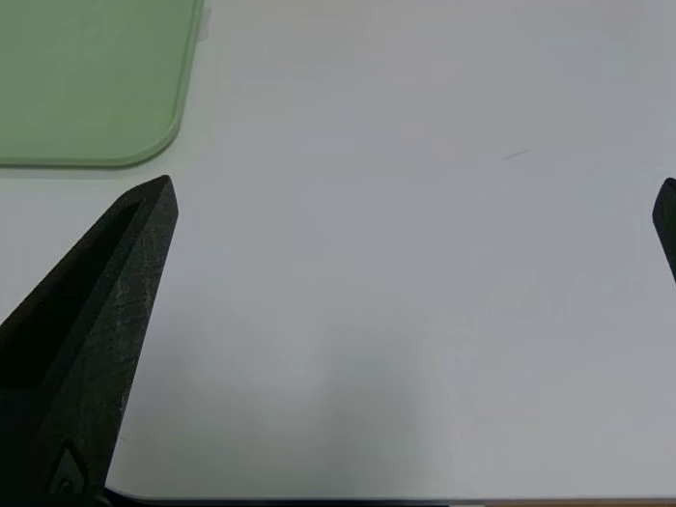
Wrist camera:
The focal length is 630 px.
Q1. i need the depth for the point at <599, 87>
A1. 38.5 cm

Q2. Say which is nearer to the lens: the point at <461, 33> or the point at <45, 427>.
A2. The point at <45, 427>

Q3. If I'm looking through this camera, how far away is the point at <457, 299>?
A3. 31.3 cm

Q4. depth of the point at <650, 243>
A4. 32.9 cm

